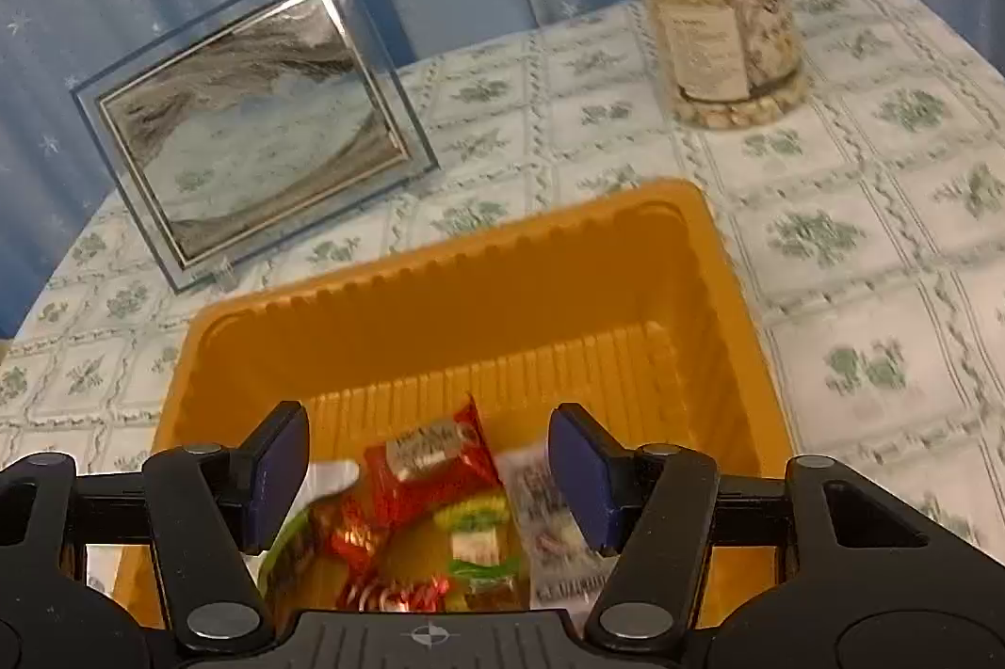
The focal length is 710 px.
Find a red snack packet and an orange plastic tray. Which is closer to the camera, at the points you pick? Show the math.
Red snack packet: at (438, 462), depth ≈ 29.0 cm
Orange plastic tray: at (610, 305), depth ≈ 33.1 cm
Depths: 29.0 < 33.1
Closer: red snack packet
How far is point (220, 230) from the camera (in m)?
0.490
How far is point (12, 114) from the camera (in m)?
0.801
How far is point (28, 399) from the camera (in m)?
0.491
